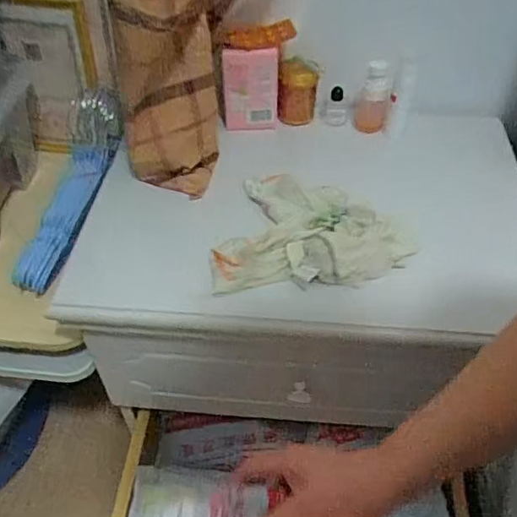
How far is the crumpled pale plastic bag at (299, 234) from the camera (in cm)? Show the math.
Endpoints: (210, 263), (415, 248)
True size ≈ 21.7 cm
Apparent size = sqrt((415 - 210)^2 + (263 - 248)^2) = 206 px
Focal length ≈ 530 px
Depth = focal length * true size / apparent size = 530 * 21.7 / 206 = 55.8 cm
